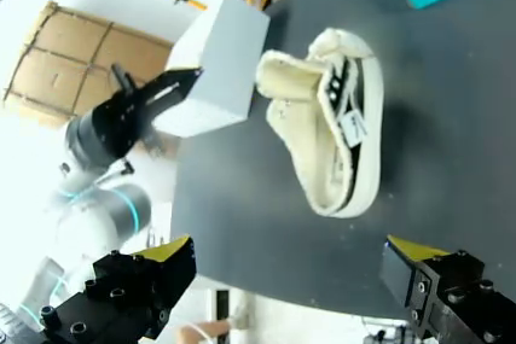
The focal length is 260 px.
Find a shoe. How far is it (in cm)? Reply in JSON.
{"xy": [326, 95], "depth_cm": 24.2}
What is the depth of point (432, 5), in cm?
27.1
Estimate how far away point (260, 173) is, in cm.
45.6
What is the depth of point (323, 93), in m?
0.243
